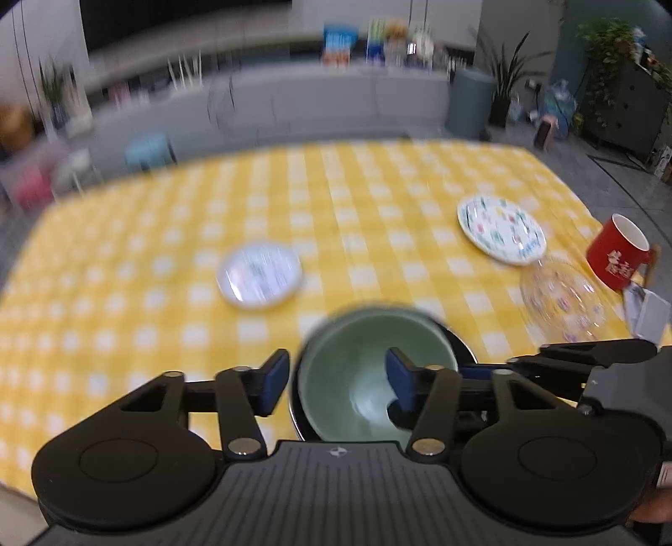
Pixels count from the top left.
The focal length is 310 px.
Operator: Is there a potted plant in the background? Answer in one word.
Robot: Yes
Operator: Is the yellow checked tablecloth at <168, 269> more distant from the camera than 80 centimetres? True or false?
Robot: false
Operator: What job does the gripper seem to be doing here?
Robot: Handling or stacking dishes
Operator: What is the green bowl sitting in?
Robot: The green bowl is sitting in a larger dark, round dish.
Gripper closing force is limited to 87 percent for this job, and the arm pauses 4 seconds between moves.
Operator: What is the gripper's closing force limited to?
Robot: The gripper's closing force is limited to 87 percent.
